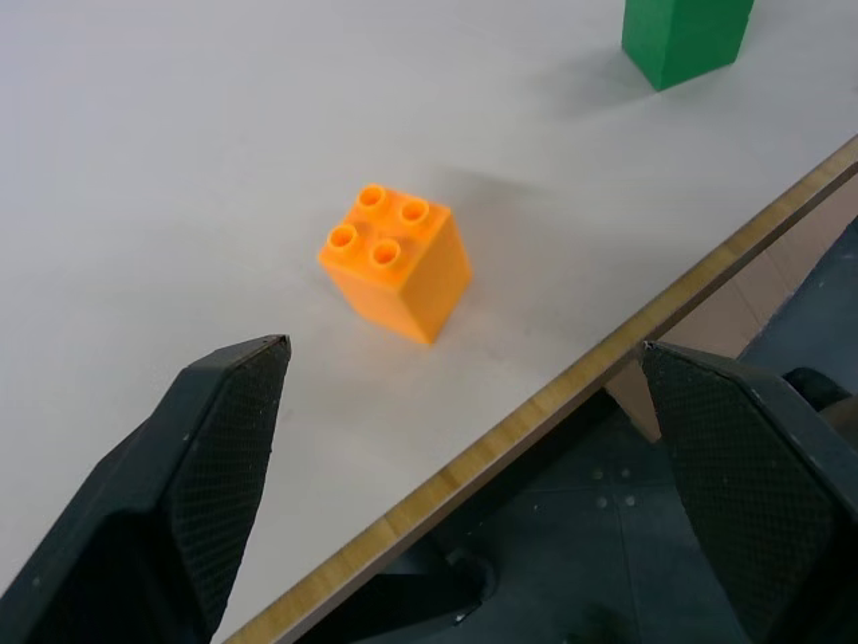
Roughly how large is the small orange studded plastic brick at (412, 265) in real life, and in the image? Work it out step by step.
Real span ≈ 4.8 cm
Endpoints: (337, 225), (461, 292)
Span in pixels = sqrt((461 - 337)^2 + (292 - 225)^2) = 141 px
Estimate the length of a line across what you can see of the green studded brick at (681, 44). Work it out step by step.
Real span ≈ 4.4 cm
Endpoints: (622, 44), (739, 44)
Span in pixels = 739 - 622 = 117 px
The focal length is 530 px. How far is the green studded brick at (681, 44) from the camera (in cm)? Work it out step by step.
Depth = focal length * real span / span in pixels = 530 * 4.4 / 117 = 19.9 cm
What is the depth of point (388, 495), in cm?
16.1
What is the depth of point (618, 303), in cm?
16.9
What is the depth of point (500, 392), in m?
0.166
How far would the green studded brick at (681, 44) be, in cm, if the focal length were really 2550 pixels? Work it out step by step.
Depth = focal length * real span / span in pixels = 2550 * 4.4 / 117 = 95.9 cm
